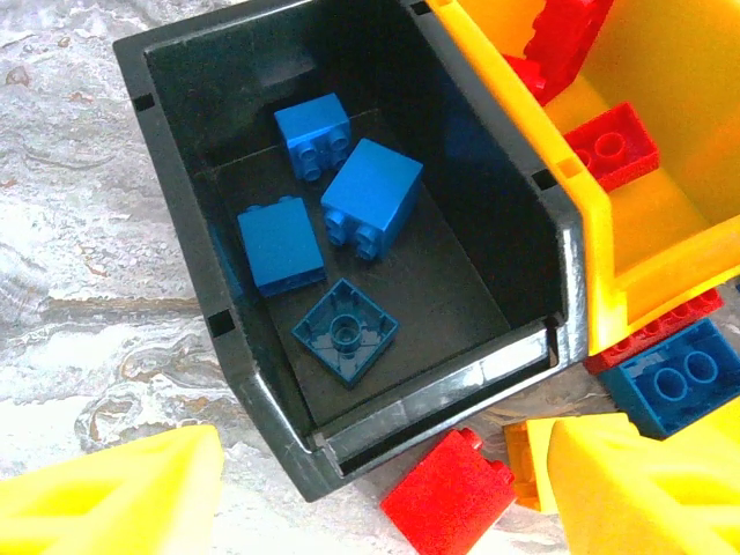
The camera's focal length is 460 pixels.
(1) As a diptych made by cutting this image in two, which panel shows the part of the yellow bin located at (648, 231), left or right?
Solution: right
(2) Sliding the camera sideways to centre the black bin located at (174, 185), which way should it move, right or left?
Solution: left
